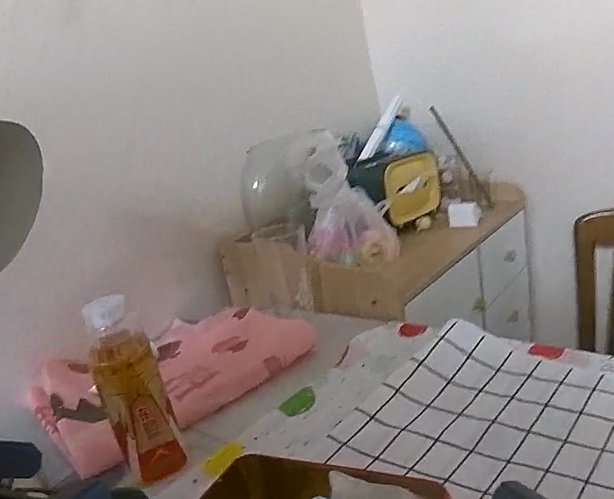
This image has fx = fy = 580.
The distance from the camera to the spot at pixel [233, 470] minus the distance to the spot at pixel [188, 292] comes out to -0.520 m.
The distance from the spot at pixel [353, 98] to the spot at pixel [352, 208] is 0.488 m.
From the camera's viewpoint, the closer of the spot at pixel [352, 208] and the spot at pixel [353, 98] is the spot at pixel [352, 208].
